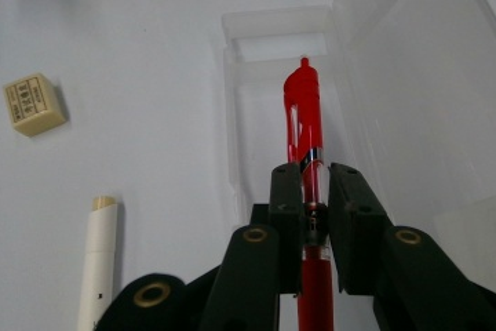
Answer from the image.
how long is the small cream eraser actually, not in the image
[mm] About 35mm
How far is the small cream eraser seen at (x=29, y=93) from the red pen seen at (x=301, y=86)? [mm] About 169mm
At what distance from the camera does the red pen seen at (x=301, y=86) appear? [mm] About 113mm
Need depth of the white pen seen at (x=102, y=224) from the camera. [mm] About 147mm
